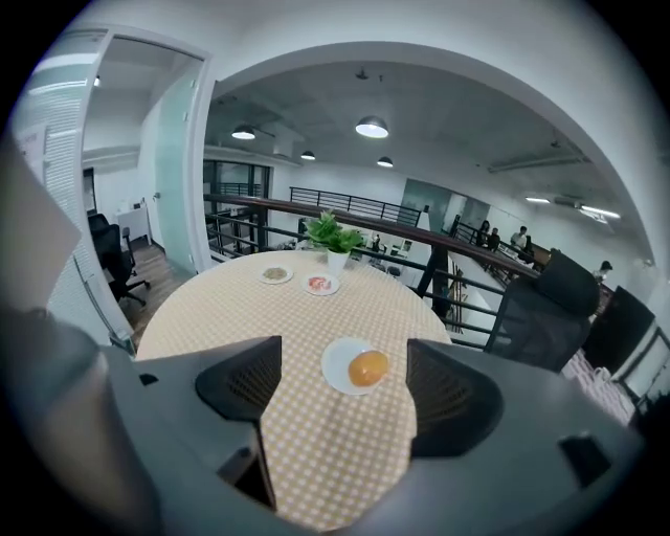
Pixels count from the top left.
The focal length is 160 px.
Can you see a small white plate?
yep
